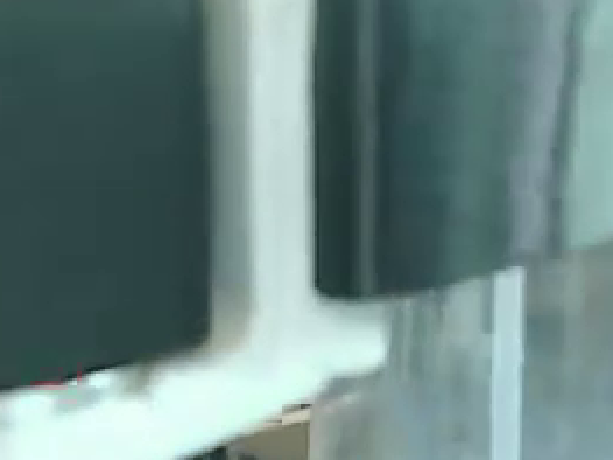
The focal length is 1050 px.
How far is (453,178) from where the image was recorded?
0.242ft

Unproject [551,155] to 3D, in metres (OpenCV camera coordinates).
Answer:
(0.018, -0.005, 0.076)

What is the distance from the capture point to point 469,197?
0.245 feet

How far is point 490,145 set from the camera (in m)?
0.074

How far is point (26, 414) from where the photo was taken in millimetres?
71

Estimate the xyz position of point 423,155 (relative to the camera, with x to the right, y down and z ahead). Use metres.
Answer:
(0.008, -0.005, 0.073)

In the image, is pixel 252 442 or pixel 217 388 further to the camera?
pixel 252 442

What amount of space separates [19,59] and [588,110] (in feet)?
0.131

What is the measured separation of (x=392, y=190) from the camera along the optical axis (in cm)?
7.3

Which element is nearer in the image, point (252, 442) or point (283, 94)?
point (283, 94)

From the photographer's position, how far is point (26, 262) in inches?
2.68

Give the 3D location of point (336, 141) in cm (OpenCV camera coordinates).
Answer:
(0.2, -0.6, 7.2)

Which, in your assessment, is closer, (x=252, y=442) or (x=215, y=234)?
(x=215, y=234)

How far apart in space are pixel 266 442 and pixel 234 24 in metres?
0.208

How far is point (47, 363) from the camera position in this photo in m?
0.070

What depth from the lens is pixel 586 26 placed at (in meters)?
0.076

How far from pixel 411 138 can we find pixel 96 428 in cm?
3.0

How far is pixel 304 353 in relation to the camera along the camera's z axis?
76mm
